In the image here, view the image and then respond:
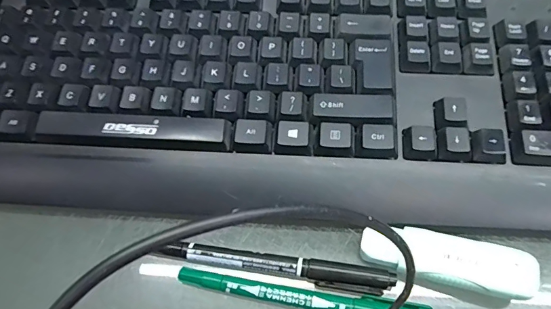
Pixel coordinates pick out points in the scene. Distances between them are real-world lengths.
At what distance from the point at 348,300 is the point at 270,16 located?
0.579 ft

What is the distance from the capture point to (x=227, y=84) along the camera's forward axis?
0.246m

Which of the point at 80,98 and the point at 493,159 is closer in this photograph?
the point at 493,159

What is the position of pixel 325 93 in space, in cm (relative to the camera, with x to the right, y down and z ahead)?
(3.0, -3.6, 24.2)

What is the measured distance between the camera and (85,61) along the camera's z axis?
0.847 ft

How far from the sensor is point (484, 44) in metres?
0.248

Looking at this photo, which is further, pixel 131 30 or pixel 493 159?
pixel 131 30

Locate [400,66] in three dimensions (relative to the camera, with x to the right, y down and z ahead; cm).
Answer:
(7.6, -5.4, 24.8)

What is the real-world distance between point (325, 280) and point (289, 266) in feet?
0.068

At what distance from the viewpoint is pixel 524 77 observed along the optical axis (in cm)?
23.7

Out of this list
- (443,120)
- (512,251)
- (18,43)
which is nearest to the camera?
(512,251)

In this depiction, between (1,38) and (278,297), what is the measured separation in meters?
0.236

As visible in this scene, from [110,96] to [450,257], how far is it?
0.212 meters

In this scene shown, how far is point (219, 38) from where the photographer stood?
0.849ft

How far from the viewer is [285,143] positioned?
0.757ft

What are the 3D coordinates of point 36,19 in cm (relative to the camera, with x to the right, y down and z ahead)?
(-15.4, -8.7, 27.0)

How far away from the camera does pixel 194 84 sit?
9.78 inches

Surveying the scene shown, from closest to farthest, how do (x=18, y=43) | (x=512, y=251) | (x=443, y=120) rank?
(x=512, y=251) < (x=443, y=120) < (x=18, y=43)

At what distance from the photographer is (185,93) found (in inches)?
9.70

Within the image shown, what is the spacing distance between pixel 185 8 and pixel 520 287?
25.2cm

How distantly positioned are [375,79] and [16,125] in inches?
8.38

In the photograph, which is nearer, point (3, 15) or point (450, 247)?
point (450, 247)

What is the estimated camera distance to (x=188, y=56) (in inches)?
10.06
